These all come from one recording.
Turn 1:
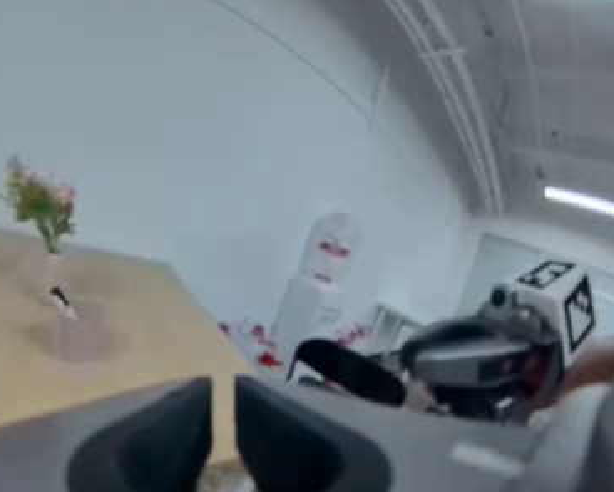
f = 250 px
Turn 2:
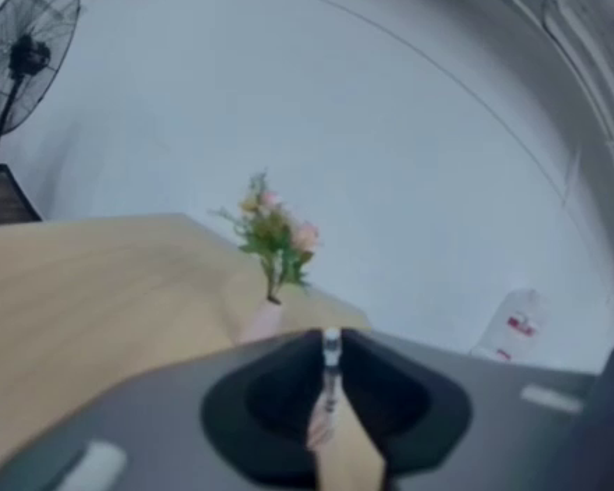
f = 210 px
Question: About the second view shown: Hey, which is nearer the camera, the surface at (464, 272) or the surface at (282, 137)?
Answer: The surface at (282, 137)

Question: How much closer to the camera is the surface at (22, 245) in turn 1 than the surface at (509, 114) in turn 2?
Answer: 353 mm

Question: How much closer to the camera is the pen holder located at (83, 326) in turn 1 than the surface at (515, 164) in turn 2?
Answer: 640 mm

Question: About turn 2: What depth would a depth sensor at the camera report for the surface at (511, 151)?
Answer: 901 mm

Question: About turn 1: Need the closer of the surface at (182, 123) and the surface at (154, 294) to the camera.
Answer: The surface at (154, 294)

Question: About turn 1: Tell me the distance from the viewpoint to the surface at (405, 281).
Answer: 3311 mm

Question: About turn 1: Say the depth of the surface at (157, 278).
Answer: 841 mm

